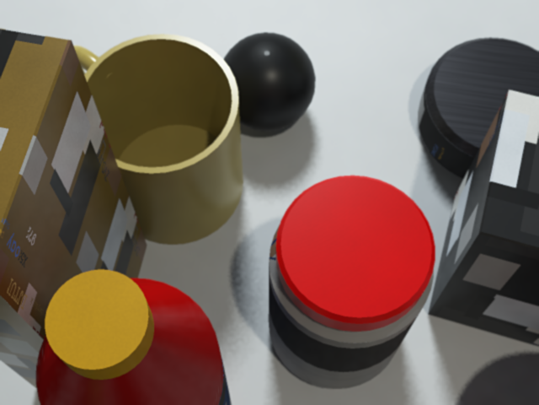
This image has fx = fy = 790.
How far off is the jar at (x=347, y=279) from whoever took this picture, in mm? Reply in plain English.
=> The depth of the jar at (x=347, y=279) is 315 millimetres.
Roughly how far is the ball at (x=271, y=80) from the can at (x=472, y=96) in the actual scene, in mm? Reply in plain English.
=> The can at (x=472, y=96) lies at a distance from the ball at (x=271, y=80) of about 115 millimetres.
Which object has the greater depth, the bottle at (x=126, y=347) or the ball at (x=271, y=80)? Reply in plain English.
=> Seen from the camera, of the bottle at (x=126, y=347) and the ball at (x=271, y=80) the further one is the ball.
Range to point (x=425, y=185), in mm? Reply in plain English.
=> Point (x=425, y=185) has a depth from the camera of 463 millimetres.
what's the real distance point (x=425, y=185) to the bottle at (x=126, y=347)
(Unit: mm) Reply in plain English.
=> The segment joining point (x=425, y=185) and the bottle at (x=126, y=347) has a length of 276 millimetres.
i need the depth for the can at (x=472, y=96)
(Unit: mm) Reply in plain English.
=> The range from the camera to the can at (x=472, y=96) is 448 millimetres.
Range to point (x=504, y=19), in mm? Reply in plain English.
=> Relative to the camera, point (x=504, y=19) sits at a depth of 514 millimetres.
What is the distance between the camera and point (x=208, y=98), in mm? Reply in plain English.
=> From where the picture was taken, point (x=208, y=98) is about 436 millimetres away.
